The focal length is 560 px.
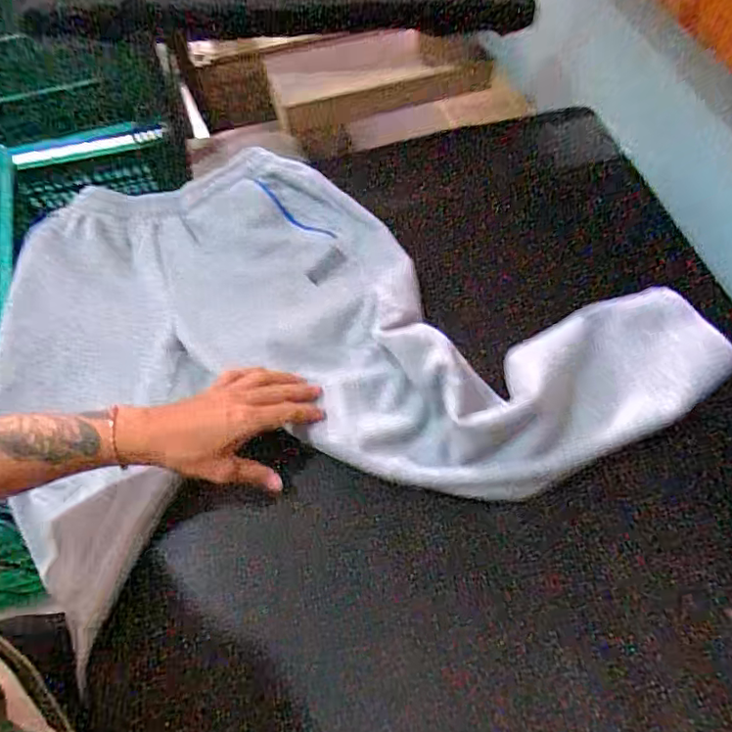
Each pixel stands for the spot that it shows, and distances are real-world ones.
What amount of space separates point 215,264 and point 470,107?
457 millimetres

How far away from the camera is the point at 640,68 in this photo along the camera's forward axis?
1034mm

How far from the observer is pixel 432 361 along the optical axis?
0.540 m

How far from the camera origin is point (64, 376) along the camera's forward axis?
594 millimetres

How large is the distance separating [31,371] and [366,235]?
0.409 metres

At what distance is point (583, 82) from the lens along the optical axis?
1.037 m

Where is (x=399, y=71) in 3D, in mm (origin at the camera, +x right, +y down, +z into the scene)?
(45, -400, 753)

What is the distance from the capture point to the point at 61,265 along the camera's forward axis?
2.201 feet

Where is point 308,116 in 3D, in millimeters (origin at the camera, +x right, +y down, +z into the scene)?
(-82, -355, 788)

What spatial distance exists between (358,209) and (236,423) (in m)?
0.346

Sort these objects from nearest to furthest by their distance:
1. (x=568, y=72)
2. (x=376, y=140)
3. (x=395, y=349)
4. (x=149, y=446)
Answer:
(x=149, y=446) < (x=395, y=349) < (x=376, y=140) < (x=568, y=72)

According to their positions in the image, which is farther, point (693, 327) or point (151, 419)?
point (693, 327)

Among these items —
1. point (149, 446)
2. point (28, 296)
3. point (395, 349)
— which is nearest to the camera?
point (149, 446)

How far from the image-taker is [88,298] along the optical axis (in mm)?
651

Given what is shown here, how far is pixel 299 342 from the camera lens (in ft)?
2.050

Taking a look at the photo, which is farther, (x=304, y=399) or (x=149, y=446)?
(x=304, y=399)

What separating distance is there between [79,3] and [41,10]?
0.053 metres

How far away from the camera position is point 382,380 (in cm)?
59.5

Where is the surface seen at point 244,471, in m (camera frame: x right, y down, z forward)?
(-0.114, 0.098, 0.520)

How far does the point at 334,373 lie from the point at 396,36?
0.483 m

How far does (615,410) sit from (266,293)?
15.54 inches

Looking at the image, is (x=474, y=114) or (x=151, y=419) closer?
(x=151, y=419)

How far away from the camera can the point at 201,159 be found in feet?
2.704
